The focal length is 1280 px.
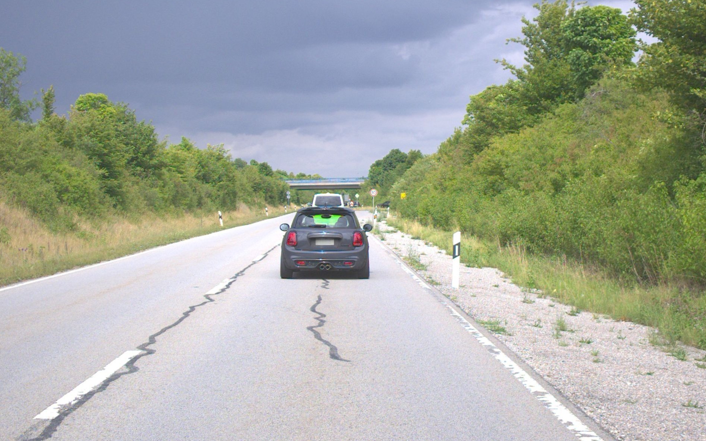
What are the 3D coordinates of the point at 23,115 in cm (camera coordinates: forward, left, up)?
(5203, 1340, 422)

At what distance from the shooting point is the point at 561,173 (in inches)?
1410

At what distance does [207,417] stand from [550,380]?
131 inches

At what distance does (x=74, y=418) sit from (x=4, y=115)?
41179 mm

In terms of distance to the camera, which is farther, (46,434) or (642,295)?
(642,295)

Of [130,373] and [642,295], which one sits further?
[642,295]

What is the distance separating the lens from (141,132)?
73380mm

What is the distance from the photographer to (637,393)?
10.7 meters

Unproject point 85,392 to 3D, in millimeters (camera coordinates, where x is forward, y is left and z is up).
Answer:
(10169, 2127, -1357)

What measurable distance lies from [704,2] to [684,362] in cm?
1114

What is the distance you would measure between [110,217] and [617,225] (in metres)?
35.2

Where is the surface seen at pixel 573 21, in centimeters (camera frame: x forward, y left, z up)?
(5023, -864, 776)

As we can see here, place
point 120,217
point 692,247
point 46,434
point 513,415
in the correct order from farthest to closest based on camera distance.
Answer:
point 120,217
point 692,247
point 513,415
point 46,434

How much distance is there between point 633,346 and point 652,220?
313 inches

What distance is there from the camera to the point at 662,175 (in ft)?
90.5

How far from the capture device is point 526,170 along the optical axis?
144 ft

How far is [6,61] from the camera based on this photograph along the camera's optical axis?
5164cm

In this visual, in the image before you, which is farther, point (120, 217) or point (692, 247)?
point (120, 217)

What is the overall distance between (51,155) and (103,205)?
9.89ft

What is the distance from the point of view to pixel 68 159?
5453 centimetres

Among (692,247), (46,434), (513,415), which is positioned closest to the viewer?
(46,434)

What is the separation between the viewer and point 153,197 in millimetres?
70458

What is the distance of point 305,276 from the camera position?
83.9ft
